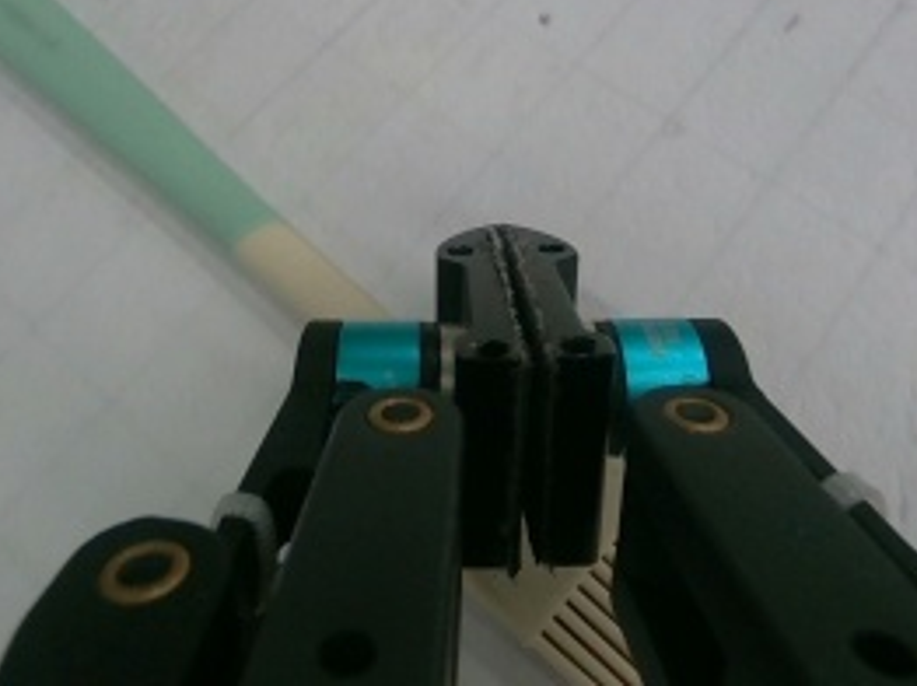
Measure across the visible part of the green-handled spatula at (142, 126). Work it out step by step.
Real span: about 1.4 cm
Edge pixels: (112, 162), (163, 104)
Span in pixels = sqrt((163 - 112)^2 + (162 - 104)^2) = 77 px
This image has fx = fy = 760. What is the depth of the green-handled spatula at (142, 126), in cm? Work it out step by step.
Depth = focal length * real span / span in pixels = 760 * 1.4 / 77 = 13.8 cm
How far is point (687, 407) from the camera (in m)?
0.069
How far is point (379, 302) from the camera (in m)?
0.121
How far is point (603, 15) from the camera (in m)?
0.142
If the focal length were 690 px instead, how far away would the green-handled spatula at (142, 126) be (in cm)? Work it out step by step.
Depth = focal length * real span / span in pixels = 690 * 1.4 / 77 = 12.5 cm
